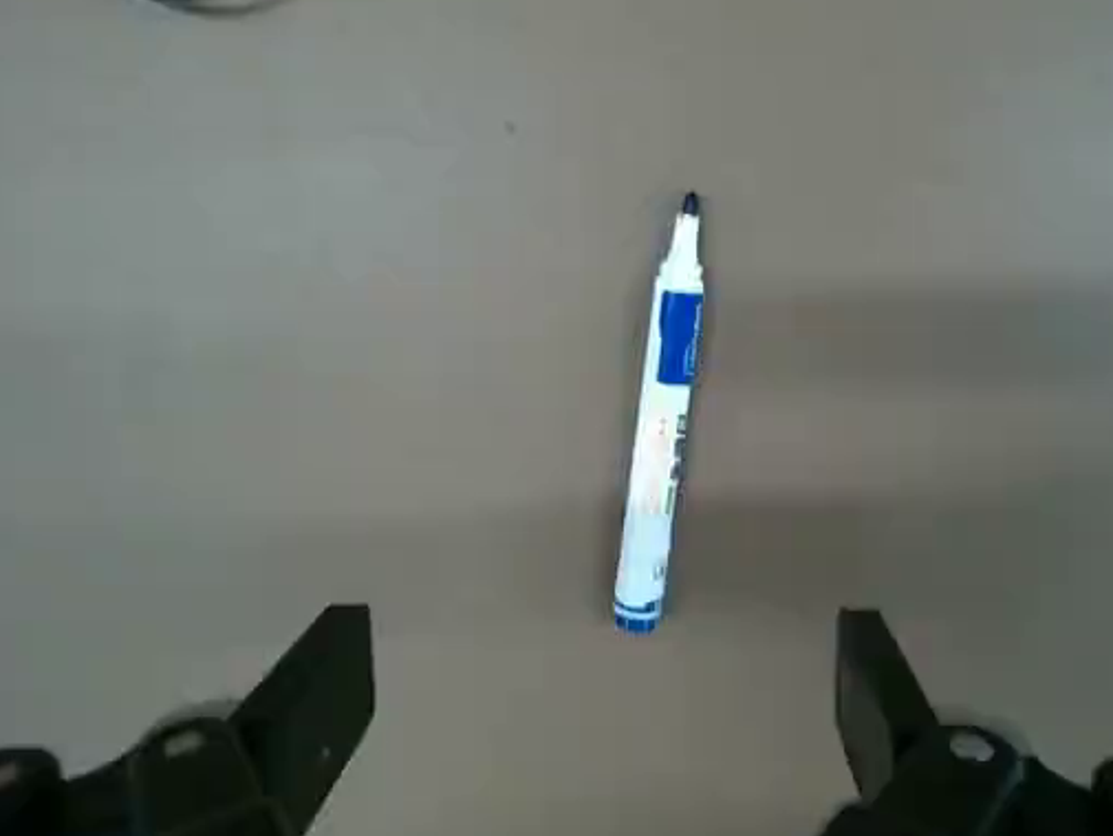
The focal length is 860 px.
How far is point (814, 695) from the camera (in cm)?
27.9
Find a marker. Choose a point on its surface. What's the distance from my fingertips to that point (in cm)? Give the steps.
Where the fingertips would meet: at (608, 627), depth ≈ 15.6 cm
Marker: at (677, 303), depth ≈ 25.7 cm
Forward = object depth − fingertip depth = 25.7 − 15.6 = 10.1 cm
Right of the fingertips ≈ 1.5 cm
Down from the fingertips ≈ -6.5 cm
Total distance = √(forward² + right² + down²) = √(10.1² + 1.5² + (-6.5)²) = 12.1 cm
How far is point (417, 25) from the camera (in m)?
0.260
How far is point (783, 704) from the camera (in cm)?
28.0
